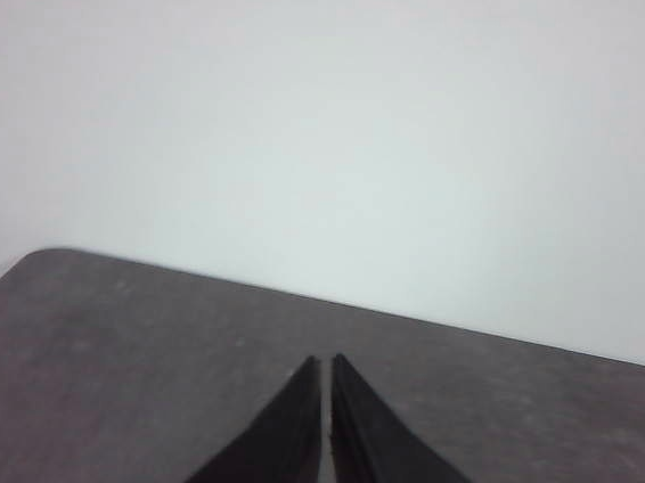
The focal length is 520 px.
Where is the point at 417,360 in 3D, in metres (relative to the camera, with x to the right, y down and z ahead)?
(0.135, 0.169, 0.733)

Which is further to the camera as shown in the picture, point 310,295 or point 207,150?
point 310,295

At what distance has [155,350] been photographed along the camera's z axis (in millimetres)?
603

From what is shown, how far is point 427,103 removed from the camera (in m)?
0.69

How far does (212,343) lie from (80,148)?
316mm

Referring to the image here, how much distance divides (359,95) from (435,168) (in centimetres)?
15.2

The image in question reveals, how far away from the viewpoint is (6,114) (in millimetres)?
670

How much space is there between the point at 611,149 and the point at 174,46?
0.61 meters

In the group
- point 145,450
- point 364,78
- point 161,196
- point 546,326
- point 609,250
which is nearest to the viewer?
point 145,450

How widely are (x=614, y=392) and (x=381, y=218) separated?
457mm

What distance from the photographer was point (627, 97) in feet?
2.32

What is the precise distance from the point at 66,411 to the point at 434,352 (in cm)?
49.2

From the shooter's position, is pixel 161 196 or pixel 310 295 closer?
pixel 161 196

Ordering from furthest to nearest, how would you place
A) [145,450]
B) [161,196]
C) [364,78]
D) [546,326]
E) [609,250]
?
[546,326] → [609,250] → [161,196] → [364,78] → [145,450]

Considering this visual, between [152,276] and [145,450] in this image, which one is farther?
[152,276]

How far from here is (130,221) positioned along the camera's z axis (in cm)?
74.4

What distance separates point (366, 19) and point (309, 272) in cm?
36.5

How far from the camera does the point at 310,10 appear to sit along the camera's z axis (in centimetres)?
63.8

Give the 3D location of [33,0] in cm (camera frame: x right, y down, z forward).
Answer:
(-34.1, -28.5, 61.8)

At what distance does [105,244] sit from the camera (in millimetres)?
755

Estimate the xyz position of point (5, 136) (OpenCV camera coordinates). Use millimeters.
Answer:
(-413, -137, 681)

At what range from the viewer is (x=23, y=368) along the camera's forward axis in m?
0.53

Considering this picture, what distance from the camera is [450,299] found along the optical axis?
2.746ft
